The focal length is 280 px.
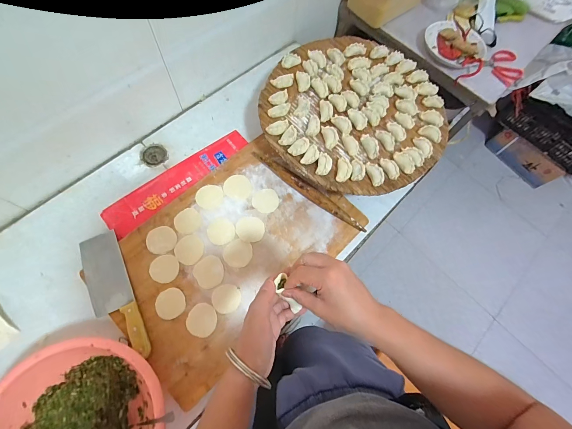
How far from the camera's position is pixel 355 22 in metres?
1.011

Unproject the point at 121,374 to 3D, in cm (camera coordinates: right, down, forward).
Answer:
(-31.8, 31.0, 53.5)

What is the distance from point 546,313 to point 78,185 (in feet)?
7.018

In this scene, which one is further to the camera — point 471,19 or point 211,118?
point 471,19

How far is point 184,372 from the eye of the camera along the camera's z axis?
549mm

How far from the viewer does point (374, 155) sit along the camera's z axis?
634 millimetres

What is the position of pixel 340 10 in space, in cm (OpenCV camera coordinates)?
(20.0, -74.3, 101.2)

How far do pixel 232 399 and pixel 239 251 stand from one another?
1.200ft

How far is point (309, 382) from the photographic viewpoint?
41.4 centimetres

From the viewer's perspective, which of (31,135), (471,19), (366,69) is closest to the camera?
(31,135)

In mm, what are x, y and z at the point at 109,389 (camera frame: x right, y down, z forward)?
(-324, 321, 508)

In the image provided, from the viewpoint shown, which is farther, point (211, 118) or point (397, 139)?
point (211, 118)

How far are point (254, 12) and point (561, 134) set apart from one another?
1682 mm

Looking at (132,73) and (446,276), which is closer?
(132,73)

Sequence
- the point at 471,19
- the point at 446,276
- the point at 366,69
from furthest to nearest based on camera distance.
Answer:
the point at 446,276 → the point at 471,19 → the point at 366,69

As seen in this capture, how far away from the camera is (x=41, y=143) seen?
0.594 metres

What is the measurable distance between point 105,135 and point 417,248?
1.453 m

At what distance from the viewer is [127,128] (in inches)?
27.36

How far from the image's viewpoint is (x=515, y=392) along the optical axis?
12.06 inches

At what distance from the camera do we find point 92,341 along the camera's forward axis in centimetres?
48.9

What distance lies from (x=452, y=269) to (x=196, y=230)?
4.461ft

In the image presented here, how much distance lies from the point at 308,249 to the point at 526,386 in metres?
1.403

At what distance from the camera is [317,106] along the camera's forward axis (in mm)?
693
